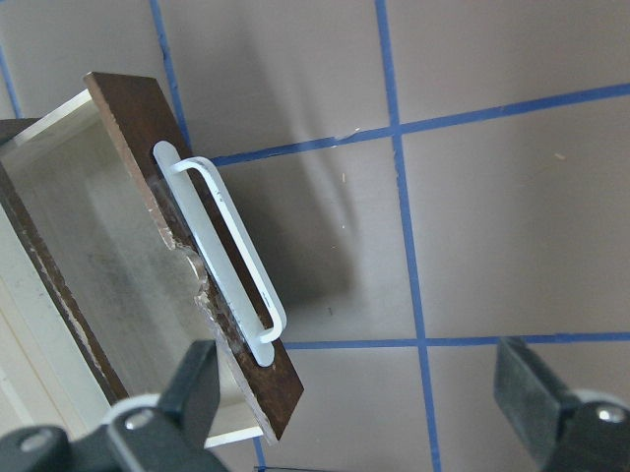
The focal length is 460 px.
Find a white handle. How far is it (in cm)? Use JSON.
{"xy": [259, 338], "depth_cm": 38.1}
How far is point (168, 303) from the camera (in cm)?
43.5
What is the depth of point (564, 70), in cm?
39.8
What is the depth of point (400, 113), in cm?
44.7
